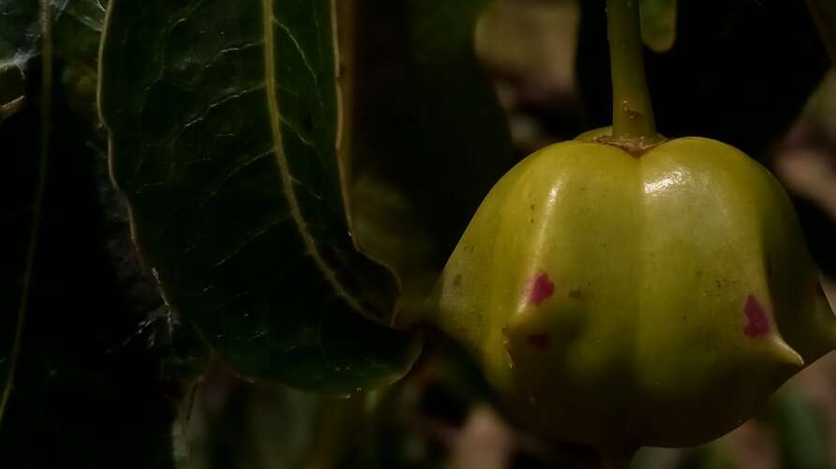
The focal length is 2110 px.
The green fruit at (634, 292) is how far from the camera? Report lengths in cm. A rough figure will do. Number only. 14
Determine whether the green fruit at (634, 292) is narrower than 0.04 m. Yes
